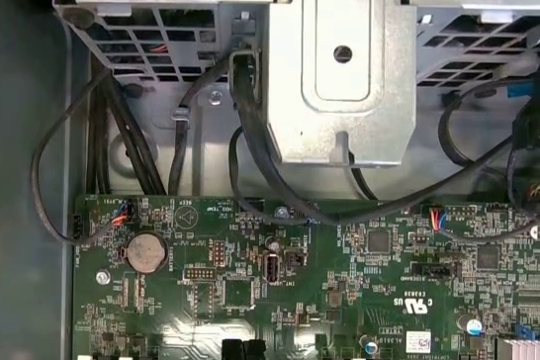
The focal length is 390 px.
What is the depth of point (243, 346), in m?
0.150
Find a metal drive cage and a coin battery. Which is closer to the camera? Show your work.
Metal drive cage: pixel (342, 61), depth ≈ 12.8 cm
Coin battery: pixel (145, 251), depth ≈ 20.3 cm
Comparison: 12.8 < 20.3
Answer: metal drive cage
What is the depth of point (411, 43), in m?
0.127
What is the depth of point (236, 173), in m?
0.202
